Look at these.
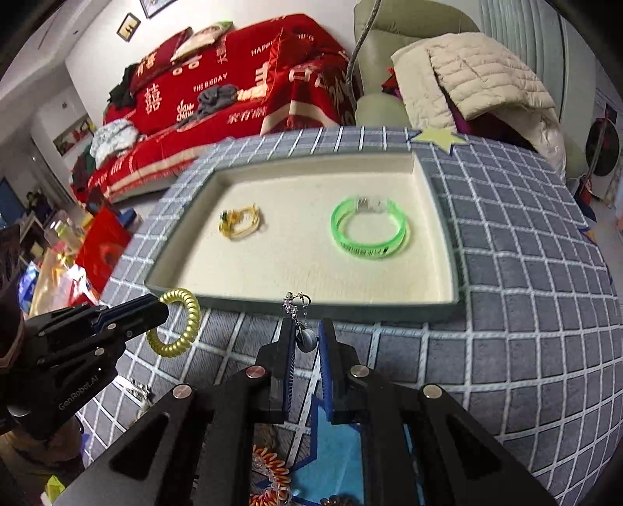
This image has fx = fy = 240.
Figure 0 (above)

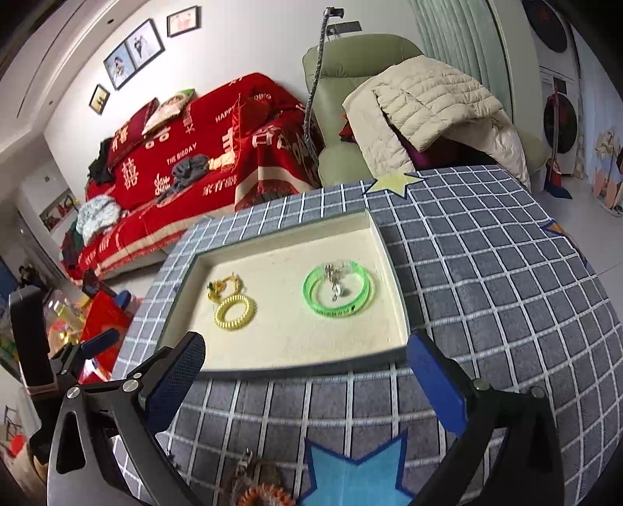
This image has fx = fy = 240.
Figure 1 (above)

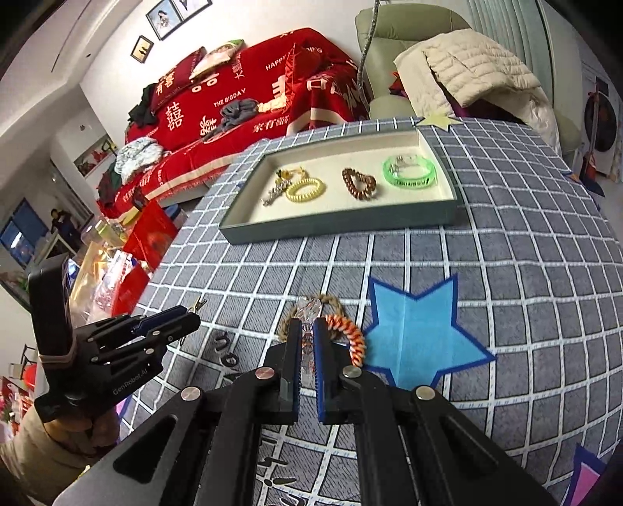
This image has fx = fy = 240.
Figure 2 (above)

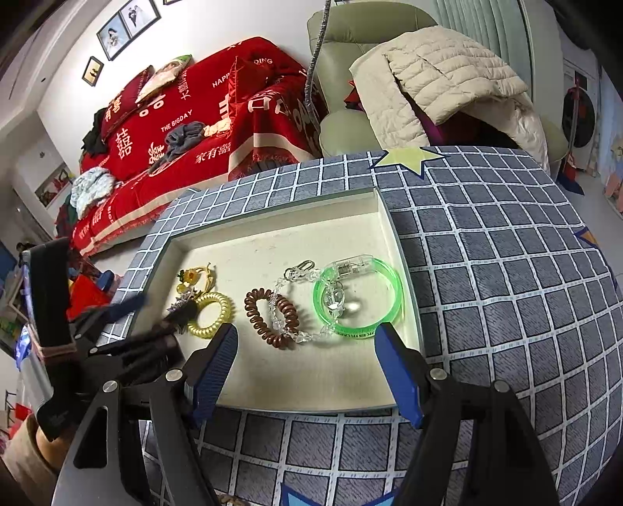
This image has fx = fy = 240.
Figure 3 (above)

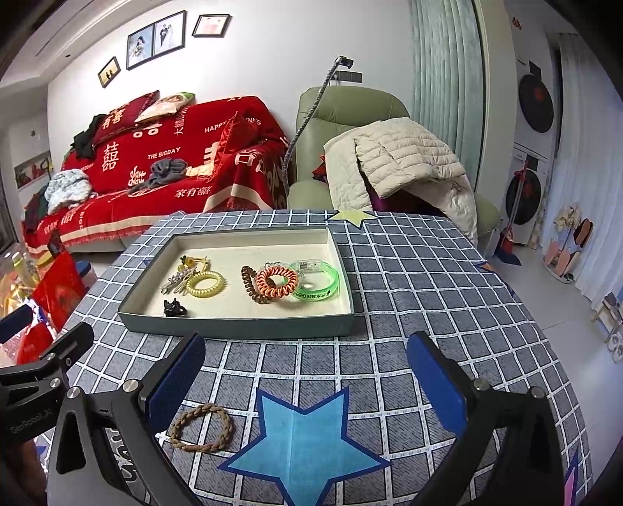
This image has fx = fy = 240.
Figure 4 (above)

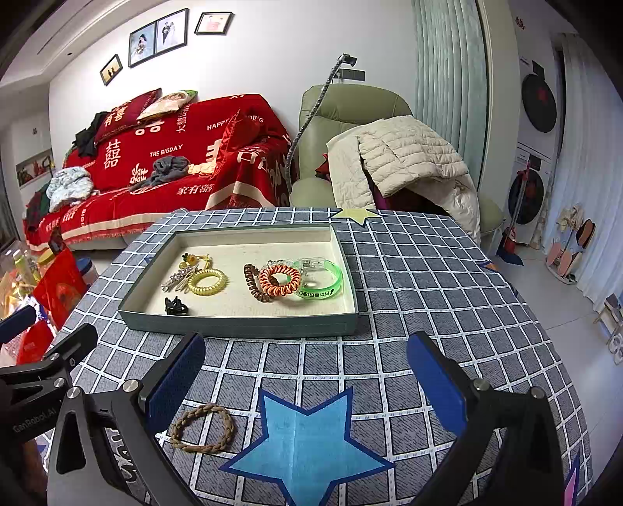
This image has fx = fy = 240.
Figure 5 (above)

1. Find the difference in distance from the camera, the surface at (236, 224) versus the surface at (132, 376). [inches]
The surface at (236, 224) is 11.6 inches farther back.
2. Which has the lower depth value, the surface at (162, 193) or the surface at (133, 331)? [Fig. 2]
Closer: the surface at (133, 331)
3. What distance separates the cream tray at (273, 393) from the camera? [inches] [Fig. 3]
Around 6.7 inches.
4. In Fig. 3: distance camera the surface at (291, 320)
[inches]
Around 7.3 inches.
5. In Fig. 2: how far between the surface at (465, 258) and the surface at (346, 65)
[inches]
~60.6 inches
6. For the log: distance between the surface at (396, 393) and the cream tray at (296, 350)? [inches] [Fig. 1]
About 4.3 inches apart.
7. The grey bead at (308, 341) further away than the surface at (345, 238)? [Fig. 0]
no
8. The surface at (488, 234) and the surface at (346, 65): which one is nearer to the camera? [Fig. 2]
The surface at (488, 234), it seems.
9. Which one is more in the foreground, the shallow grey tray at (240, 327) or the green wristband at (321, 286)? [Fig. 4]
Looks like the shallow grey tray.
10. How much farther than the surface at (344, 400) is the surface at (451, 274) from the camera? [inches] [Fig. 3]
It's 1.4 inches farther away.
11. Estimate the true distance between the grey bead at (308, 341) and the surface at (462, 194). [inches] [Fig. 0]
About 10.1 inches apart.
